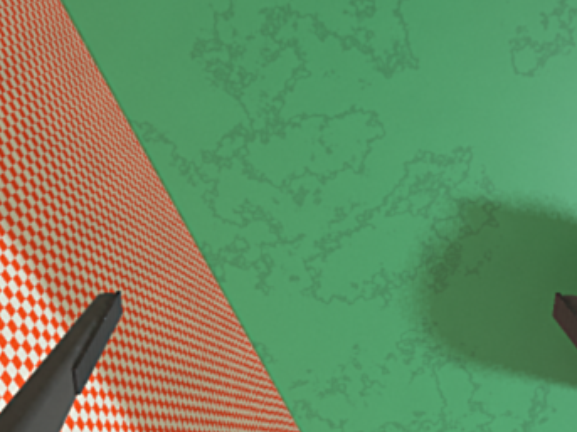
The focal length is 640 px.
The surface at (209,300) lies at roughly 93.0cm from the camera.
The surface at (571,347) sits 37.2cm from the camera.
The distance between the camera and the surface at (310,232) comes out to 34.3cm.
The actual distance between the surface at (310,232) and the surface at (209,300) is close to 61.1cm.
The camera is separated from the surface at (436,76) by 31.3cm.
